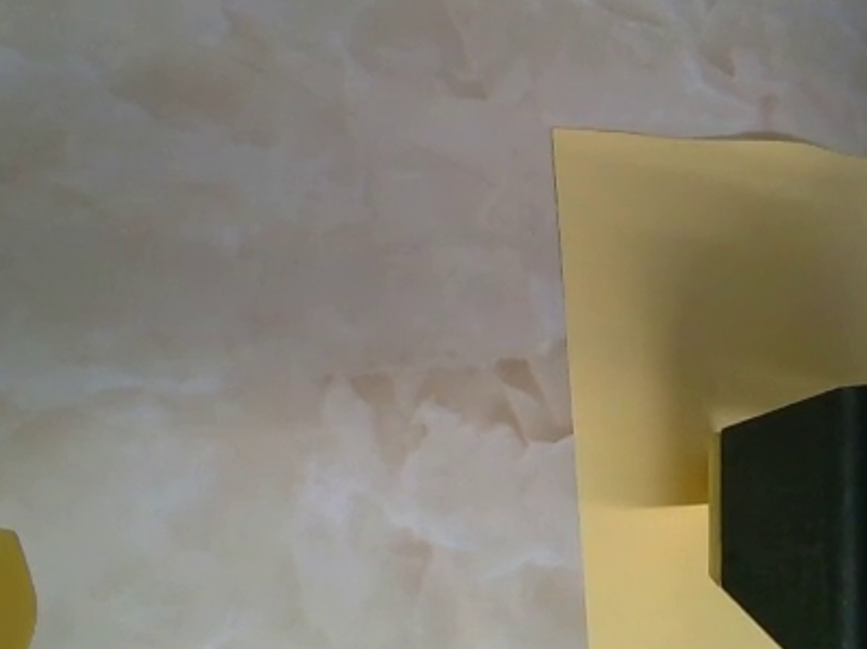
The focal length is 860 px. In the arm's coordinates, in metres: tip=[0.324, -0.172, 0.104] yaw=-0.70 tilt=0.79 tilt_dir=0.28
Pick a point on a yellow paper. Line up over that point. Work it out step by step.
Yellow paper: at (746, 276)
Spot straight below the gripper: (235, 506)
Gap right in the image ≈ 0.143 m
Gap up in the image ≈ 0.057 m
Image right, in the arm's axes = (cos(yaw), sin(yaw)) = (cos(-0.70), sin(-0.70)) = (0.765, -0.644)
Image up, in the arm's axes = (-sin(yaw), cos(yaw)) = (0.644, 0.765)
Move = gap right · image right + gap up · image up = 0.143 · (0.765, -0.644) + 0.057 · (0.644, 0.765) = (0.146, -0.048) m
Goal = tip + move = (0.324, -0.172) + (0.146, -0.048) = (0.470, -0.220) m
Length of the move = √(0.146² + (-0.048)²) = 0.154 m
Lined up to begin with (within 0.02 m)? 0.154 ≥ 0.02, so no
